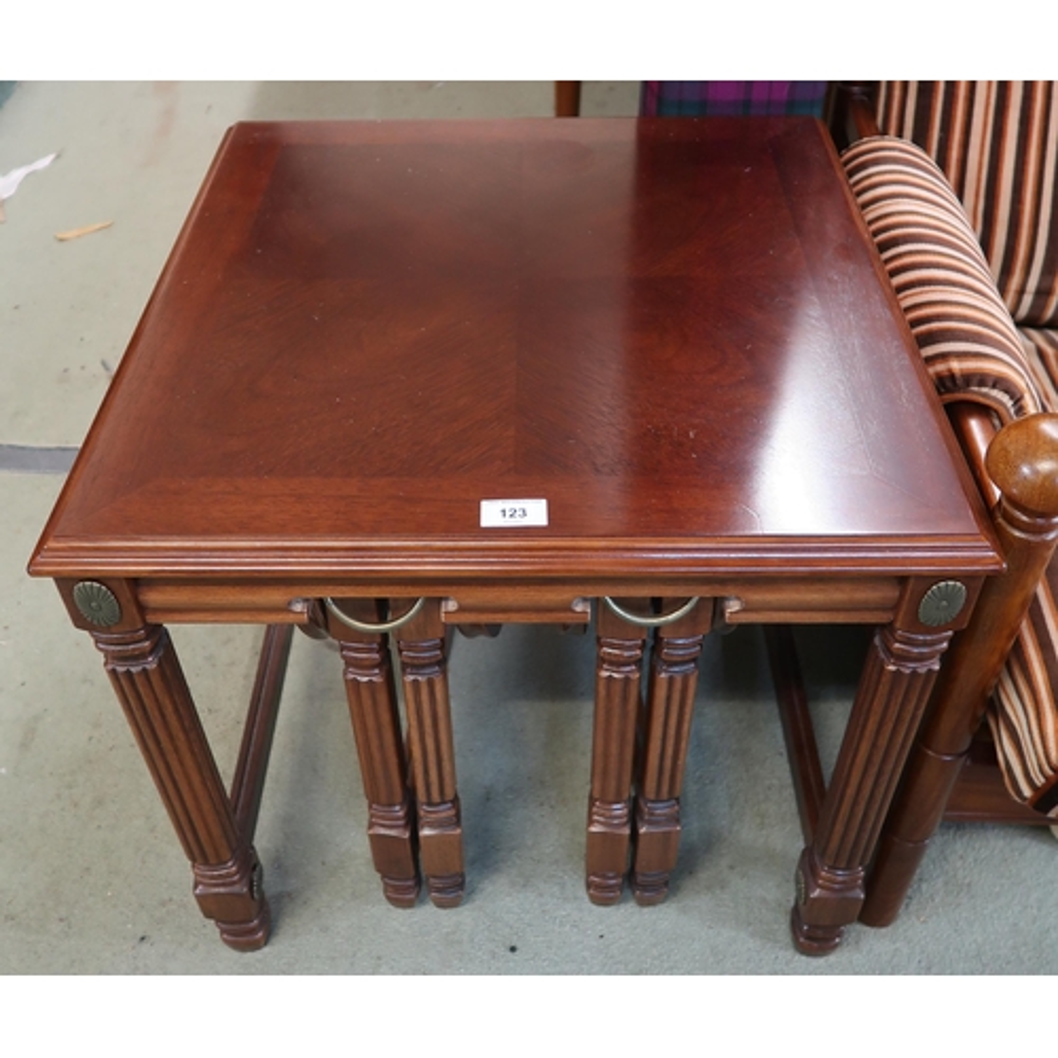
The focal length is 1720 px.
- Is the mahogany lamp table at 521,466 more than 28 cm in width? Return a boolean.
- True
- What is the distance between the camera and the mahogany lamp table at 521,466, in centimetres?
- 106.4 cm.
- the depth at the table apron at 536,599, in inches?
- 41.2 in.
